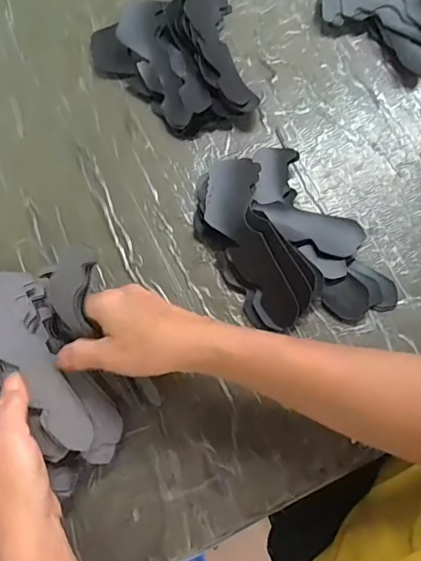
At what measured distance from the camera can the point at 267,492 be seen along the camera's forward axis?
1.254 ft

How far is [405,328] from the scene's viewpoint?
412 mm

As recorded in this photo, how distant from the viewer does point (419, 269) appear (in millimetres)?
425

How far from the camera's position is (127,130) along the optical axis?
484 mm

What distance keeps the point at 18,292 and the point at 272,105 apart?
295 mm

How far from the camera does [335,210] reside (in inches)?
17.61

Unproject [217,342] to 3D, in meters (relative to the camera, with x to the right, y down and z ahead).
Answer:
(0.005, 0.043, 0.331)

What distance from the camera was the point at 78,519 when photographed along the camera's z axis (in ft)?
1.256

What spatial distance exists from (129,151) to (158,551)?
353 millimetres

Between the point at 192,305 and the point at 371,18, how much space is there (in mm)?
337

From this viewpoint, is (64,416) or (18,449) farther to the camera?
(64,416)

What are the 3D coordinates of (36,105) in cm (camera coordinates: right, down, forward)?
(-17.4, -17.4, 49.2)

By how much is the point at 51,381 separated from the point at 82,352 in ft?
0.131

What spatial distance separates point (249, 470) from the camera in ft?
1.276

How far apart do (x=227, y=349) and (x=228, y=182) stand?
0.161 meters

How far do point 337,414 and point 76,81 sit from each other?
406 mm

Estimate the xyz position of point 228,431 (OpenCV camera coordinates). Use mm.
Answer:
(15, 125, 399)

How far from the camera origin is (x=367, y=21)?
1.603 ft

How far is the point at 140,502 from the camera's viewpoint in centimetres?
38.6

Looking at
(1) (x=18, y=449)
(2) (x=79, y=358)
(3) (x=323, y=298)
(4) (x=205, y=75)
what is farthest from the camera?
(4) (x=205, y=75)

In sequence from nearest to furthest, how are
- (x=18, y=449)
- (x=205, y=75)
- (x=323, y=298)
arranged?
(x=18, y=449)
(x=323, y=298)
(x=205, y=75)

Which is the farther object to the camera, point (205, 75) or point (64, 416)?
point (205, 75)

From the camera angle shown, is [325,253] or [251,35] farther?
[251,35]
